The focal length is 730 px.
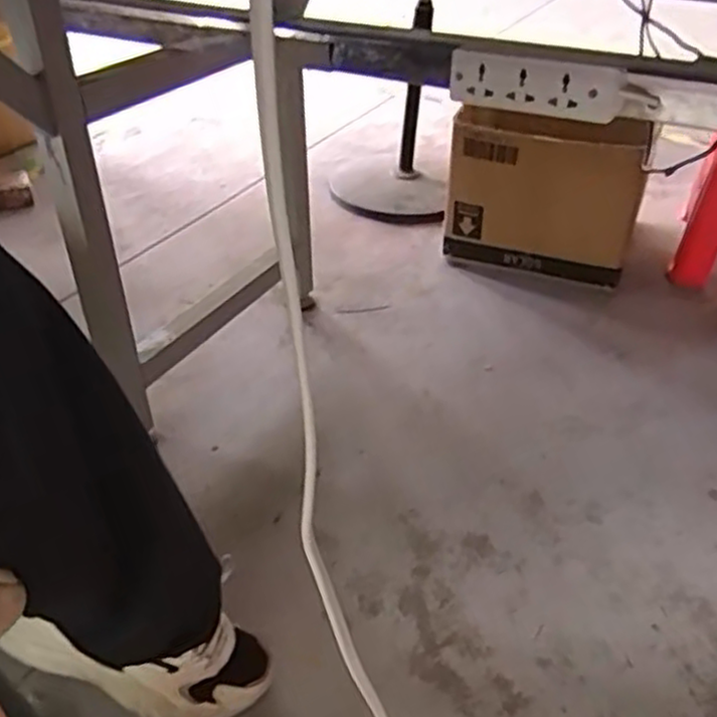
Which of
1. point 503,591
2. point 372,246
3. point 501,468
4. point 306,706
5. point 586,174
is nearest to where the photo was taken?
point 306,706

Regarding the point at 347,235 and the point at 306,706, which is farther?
the point at 347,235

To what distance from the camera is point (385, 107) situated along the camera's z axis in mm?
2291

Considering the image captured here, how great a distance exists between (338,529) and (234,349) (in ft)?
1.498

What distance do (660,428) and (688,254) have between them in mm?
513

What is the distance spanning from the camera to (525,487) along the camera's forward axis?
1006 mm

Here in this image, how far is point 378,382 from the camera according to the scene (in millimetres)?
1191

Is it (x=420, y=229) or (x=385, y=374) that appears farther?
(x=420, y=229)

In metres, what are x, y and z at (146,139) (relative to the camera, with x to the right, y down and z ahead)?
(-0.608, -0.628, 2.127)

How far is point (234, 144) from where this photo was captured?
6.241 ft

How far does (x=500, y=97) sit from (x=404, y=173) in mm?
1089

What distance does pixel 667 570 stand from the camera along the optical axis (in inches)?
34.29

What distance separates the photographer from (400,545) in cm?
91.0

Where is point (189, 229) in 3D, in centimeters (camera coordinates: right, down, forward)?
(-37.2, -28.3, 162.6)

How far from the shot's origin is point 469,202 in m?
1.412

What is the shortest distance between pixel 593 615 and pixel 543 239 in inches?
30.83

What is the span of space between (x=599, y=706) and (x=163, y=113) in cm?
189.1

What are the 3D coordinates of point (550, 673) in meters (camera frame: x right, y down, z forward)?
(0.206, 0.337, 0.767)

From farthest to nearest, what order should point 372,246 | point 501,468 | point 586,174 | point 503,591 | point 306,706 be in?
point 372,246, point 586,174, point 501,468, point 503,591, point 306,706

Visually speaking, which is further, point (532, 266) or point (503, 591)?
point (532, 266)

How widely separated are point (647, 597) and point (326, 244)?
95.8 cm

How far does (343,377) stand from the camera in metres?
1.200

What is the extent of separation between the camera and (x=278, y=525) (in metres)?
0.945
